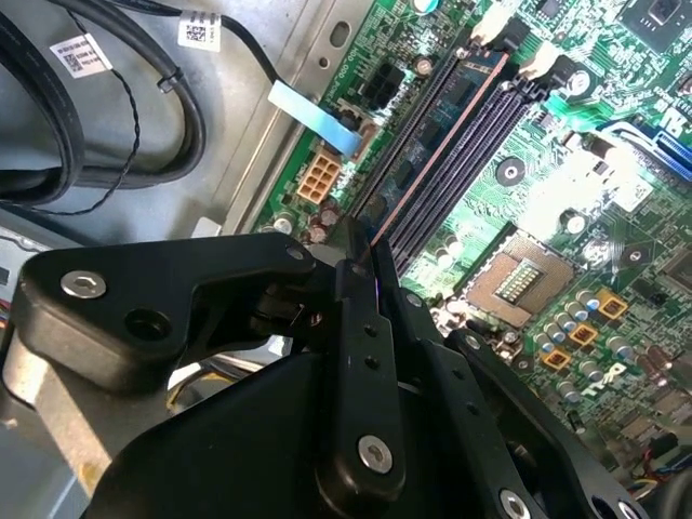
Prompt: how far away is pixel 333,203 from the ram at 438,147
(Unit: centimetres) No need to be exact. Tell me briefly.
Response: Straight-line distance, the ram at 438,147 to pixel 333,203: 5 cm.

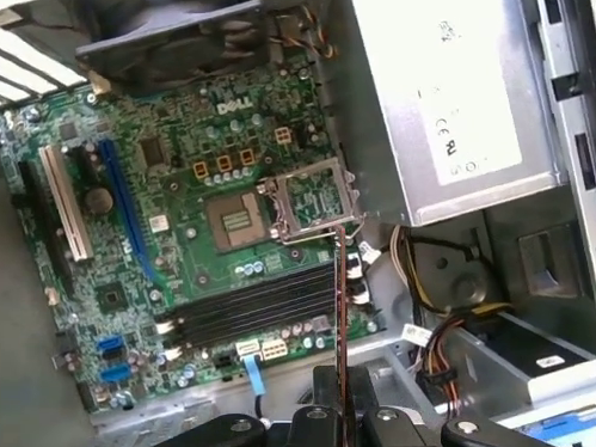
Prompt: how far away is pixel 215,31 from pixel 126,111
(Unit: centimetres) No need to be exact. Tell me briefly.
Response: Straight-line distance, pixel 126,111 to pixel 215,31: 15 cm.

